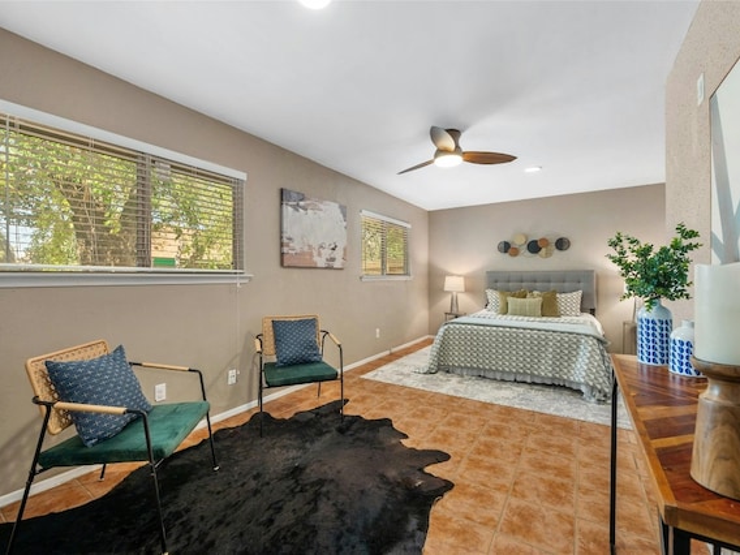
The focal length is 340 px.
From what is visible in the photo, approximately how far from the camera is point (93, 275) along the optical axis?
2102mm

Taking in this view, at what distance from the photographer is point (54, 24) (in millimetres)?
1799

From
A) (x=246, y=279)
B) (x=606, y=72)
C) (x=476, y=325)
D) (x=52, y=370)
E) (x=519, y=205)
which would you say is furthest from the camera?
(x=519, y=205)

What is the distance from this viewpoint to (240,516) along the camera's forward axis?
1.73 metres

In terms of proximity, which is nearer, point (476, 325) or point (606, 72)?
point (606, 72)

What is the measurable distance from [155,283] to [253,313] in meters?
0.92

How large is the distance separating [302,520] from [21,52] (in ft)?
9.64

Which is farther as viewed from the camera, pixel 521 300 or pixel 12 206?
pixel 521 300

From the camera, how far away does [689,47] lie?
1.81 m

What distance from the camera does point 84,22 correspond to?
1788 mm

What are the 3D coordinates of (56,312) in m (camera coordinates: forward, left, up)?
(2.00, 1.85, -0.20)

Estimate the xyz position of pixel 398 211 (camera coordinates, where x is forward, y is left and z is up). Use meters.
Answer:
(5.61, -0.45, 1.07)

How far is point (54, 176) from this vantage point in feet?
6.57

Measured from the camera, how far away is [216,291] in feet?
9.41

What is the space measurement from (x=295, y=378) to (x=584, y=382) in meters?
2.77

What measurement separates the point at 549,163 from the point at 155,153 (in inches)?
155

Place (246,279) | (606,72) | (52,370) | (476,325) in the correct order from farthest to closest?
(476,325) → (246,279) → (606,72) → (52,370)

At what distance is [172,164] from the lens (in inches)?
102

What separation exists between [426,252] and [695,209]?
4.92 m

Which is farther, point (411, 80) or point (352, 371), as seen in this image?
point (352, 371)

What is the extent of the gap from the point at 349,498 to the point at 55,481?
1.73 m

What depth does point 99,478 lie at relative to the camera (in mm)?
2045

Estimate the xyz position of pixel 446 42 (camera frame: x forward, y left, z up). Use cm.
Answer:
(195, -43, 133)
